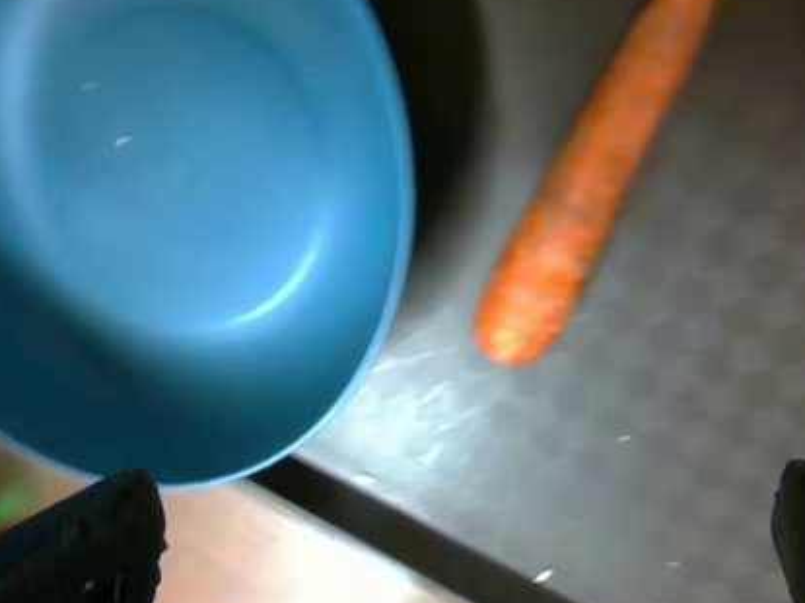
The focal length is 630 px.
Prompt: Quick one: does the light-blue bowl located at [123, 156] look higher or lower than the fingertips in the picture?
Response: The light-blue bowl located at [123, 156] is higher in the picture.

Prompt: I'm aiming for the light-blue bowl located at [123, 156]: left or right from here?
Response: That's left.

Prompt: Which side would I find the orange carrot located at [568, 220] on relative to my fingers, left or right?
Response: Going by the photo, right.

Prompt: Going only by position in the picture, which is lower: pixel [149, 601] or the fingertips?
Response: In the picture, pixel [149, 601] appears lower than the fingertips.

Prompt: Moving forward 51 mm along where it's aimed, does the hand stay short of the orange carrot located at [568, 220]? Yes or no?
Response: yes

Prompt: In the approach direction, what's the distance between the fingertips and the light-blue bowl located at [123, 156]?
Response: Something like 0.161 m.

